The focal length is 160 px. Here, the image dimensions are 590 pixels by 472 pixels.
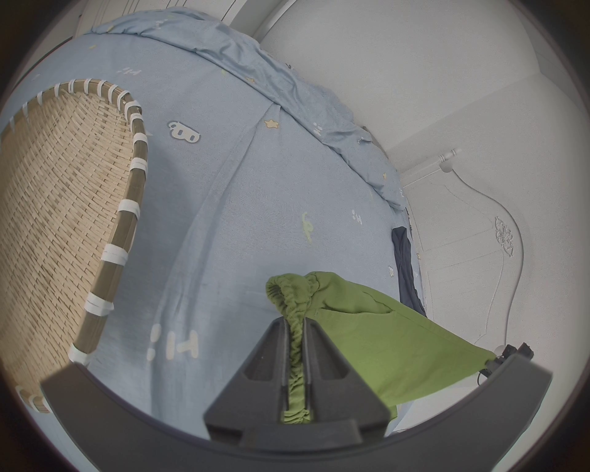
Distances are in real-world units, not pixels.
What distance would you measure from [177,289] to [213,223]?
7.8cm

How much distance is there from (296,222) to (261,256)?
85mm

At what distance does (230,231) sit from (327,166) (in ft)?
1.054

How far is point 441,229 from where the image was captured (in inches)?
30.40

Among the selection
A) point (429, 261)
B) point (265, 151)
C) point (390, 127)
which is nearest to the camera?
point (265, 151)

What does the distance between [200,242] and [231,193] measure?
75 millimetres

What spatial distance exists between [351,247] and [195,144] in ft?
1.105

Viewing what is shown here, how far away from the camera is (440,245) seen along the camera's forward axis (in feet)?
2.468

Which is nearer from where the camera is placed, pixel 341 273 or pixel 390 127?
pixel 341 273

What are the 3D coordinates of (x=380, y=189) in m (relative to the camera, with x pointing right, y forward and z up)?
(0.361, 0.612, 0.200)

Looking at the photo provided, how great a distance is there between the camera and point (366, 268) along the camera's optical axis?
1.164ft

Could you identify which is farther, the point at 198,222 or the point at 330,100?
the point at 330,100

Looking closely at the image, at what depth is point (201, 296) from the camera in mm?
132

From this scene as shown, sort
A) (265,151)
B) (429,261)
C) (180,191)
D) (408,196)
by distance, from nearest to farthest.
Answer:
(180,191) < (265,151) < (429,261) < (408,196)

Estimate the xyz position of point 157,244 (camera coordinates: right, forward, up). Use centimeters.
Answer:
(-12.9, 11.9, -0.7)

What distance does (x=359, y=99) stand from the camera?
1.026 metres

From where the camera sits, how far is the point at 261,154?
24.7 cm

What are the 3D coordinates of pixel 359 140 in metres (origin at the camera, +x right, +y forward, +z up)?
(0.242, 0.525, 0.365)

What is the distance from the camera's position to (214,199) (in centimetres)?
17.2

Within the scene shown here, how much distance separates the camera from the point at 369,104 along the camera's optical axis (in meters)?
1.048

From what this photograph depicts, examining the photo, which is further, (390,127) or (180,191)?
(390,127)

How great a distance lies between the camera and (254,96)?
298mm

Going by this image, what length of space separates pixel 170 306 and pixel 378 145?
5.699 ft
